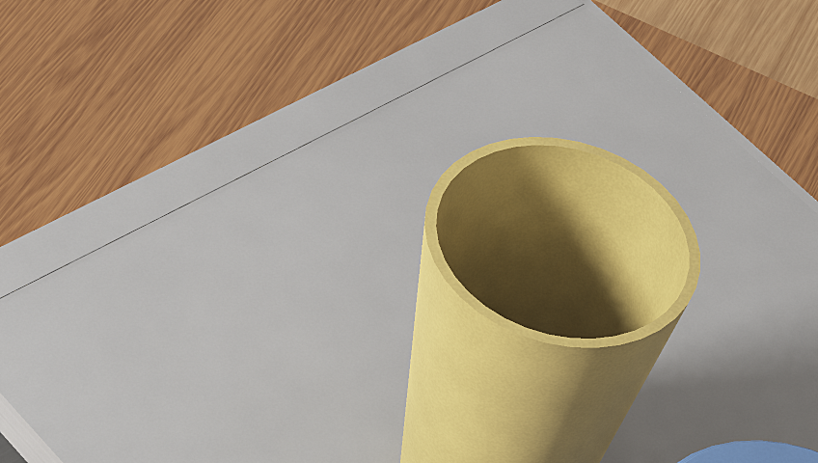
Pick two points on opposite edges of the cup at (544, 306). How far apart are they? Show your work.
Actual span ~ 6.8 cm
Edges: (418, 294), (678, 320)
Apparent span = sqrt((678 - 418)**2 + (320 - 294)**2) = 261 px
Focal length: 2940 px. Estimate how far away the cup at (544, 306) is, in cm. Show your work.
Distance from the camera = focal length * actual span / apparent span = 2940 * 6.8 / 261 = 76.6 cm
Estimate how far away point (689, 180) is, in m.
0.927
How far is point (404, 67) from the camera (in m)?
0.939
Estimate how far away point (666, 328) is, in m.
0.747
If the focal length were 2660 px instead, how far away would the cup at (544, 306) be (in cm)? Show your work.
Distance from the camera = focal length * actual span / apparent span = 2660 * 6.8 / 261 = 69.3 cm
